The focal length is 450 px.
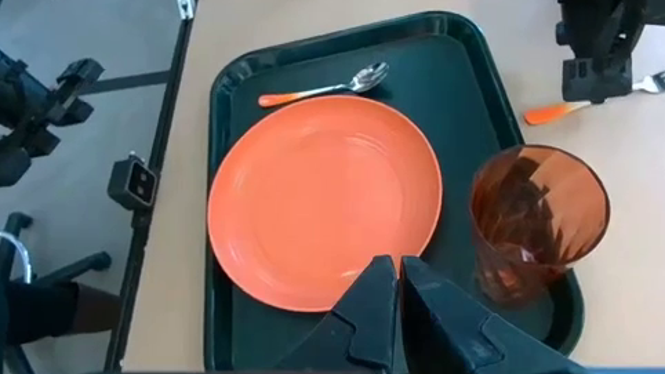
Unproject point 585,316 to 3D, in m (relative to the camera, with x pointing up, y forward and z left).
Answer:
(-0.119, 0.388, -0.233)

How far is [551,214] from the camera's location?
365 mm

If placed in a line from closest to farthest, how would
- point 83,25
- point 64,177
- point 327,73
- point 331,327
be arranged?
point 331,327 → point 327,73 → point 64,177 → point 83,25

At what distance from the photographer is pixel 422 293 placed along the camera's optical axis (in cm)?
8.1

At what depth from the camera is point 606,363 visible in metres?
0.366

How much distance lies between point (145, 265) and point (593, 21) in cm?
51.8

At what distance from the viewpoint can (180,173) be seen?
1.894ft

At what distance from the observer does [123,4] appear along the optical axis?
211.3 cm

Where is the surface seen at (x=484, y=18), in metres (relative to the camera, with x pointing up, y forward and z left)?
(0.227, 0.599, -0.206)

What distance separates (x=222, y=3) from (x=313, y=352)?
759mm

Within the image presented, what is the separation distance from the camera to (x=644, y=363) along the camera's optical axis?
1.179 feet

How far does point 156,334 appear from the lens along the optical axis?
18.83 inches

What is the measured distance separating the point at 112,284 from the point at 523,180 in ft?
4.422

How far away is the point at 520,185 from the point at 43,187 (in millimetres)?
1738

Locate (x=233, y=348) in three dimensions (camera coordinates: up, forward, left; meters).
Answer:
(-0.160, 0.442, 0.097)

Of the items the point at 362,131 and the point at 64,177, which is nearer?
the point at 362,131

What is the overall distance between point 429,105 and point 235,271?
0.978 ft

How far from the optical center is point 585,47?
0.380 m

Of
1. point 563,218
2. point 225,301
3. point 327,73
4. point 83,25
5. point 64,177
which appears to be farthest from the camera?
point 83,25

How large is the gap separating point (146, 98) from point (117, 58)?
0.307 m

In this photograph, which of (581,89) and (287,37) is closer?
(581,89)

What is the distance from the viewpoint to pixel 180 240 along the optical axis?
527 mm
